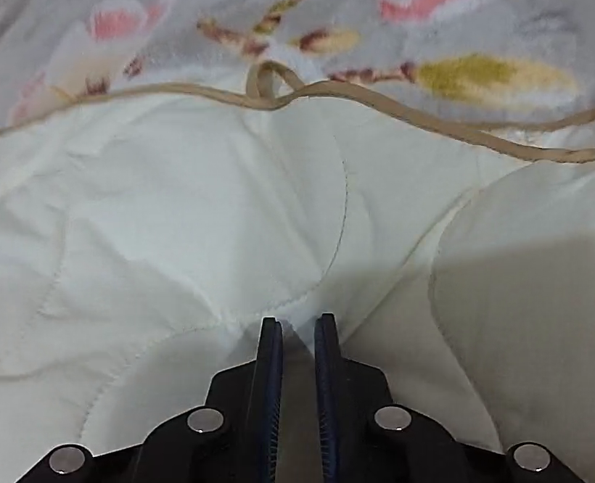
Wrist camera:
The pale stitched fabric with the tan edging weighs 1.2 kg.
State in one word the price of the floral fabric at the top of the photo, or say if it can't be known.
Unknown

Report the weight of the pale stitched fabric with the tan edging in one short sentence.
The pale stitched fabric weighs 1.2 kg.

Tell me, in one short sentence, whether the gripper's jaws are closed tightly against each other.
No, there is a gap between the gripper's jaws.

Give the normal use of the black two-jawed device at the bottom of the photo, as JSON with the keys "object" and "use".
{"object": "gripper", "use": "grasping and holding things"}

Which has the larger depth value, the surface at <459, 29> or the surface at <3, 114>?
The surface at <3, 114>

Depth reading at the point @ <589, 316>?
10.9 cm

